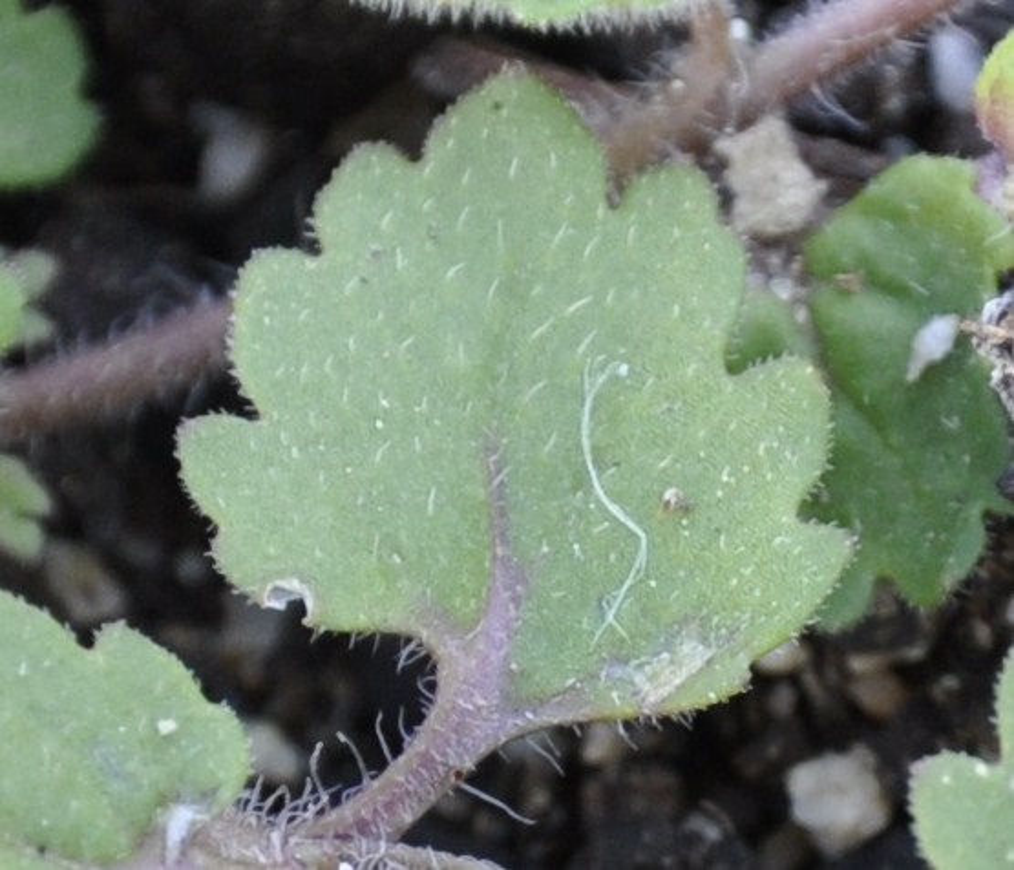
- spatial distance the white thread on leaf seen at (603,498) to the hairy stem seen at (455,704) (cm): 0.6
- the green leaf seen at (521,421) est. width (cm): 1.4
